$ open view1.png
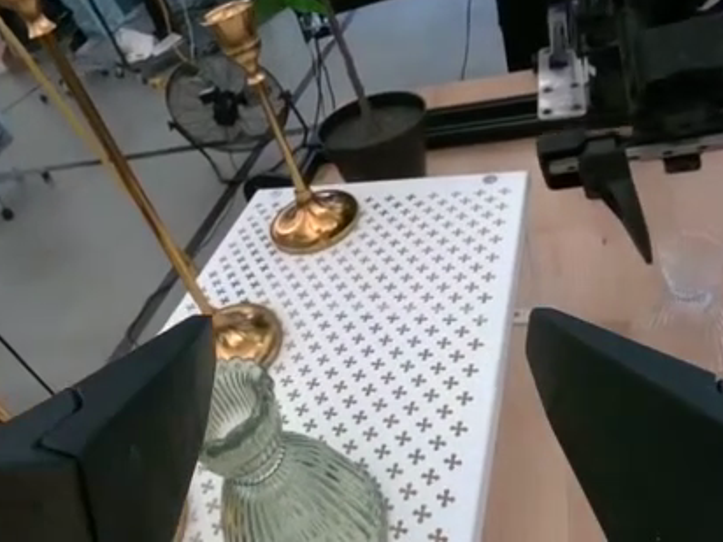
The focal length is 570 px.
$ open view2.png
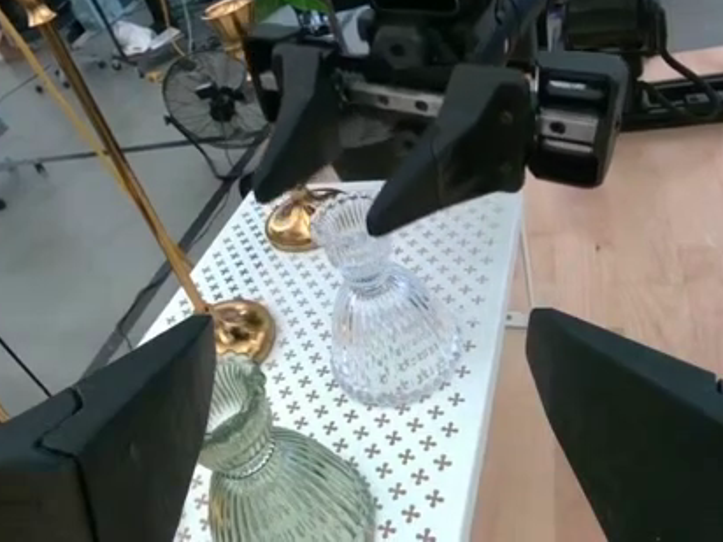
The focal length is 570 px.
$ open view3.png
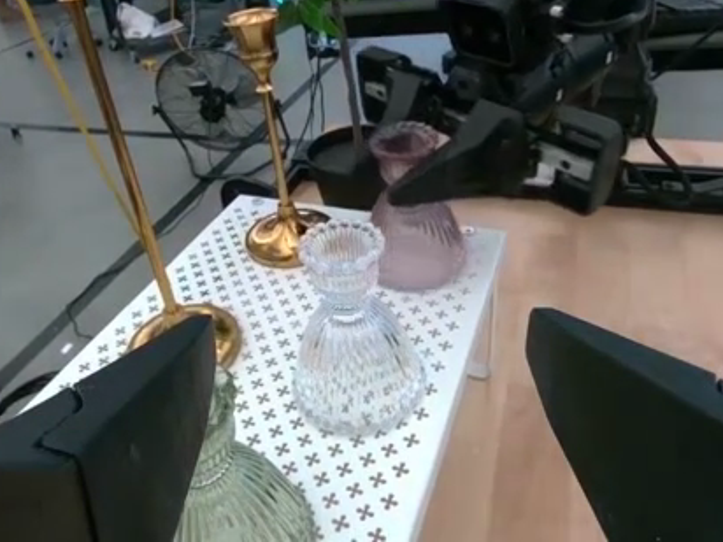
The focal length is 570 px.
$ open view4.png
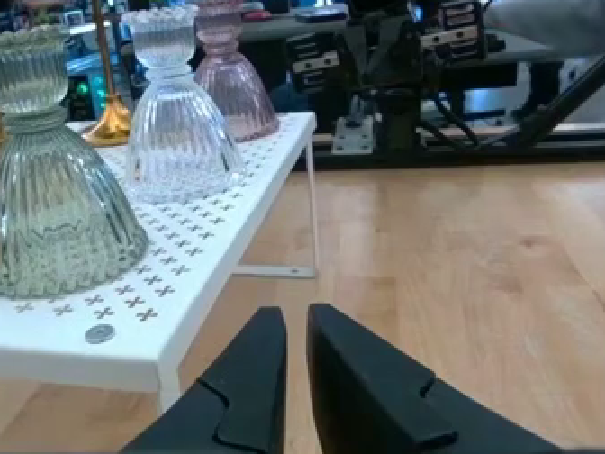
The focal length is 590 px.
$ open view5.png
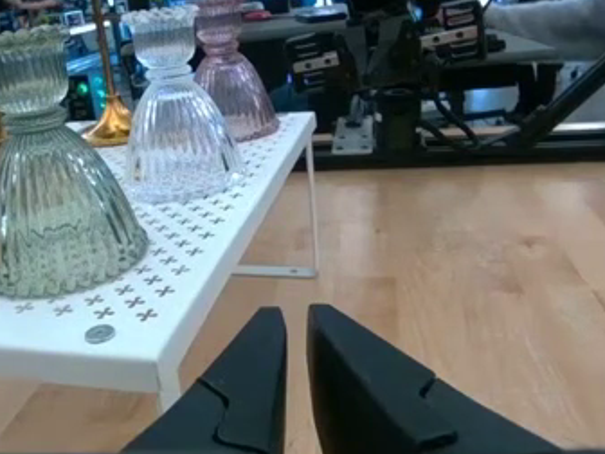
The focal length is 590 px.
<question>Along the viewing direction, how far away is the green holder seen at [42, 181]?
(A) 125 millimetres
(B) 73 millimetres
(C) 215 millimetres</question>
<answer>(C)</answer>
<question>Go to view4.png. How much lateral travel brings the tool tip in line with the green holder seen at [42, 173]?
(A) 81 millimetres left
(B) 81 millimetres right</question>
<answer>(A)</answer>
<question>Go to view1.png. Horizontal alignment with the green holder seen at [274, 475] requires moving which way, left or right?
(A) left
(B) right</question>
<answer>(A)</answer>
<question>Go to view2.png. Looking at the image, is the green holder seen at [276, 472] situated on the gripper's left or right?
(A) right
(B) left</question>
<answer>(B)</answer>
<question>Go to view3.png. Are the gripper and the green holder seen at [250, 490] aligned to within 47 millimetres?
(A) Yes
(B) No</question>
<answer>(B)</answer>
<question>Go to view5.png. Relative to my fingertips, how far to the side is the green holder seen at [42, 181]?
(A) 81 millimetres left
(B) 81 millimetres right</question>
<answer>(A)</answer>
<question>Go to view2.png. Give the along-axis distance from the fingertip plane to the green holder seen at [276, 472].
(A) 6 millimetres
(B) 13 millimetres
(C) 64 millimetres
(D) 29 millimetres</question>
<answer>(C)</answer>
